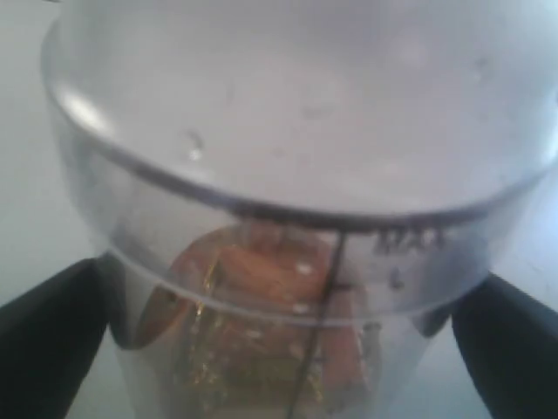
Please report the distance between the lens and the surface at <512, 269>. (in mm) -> 246 millimeters
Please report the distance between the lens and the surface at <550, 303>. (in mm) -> 229 millimeters
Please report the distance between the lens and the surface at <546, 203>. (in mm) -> 299 millimeters
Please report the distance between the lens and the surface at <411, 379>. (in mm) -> 193 millimeters
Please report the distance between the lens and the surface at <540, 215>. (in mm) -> 288 millimeters
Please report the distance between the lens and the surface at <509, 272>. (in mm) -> 244 millimeters
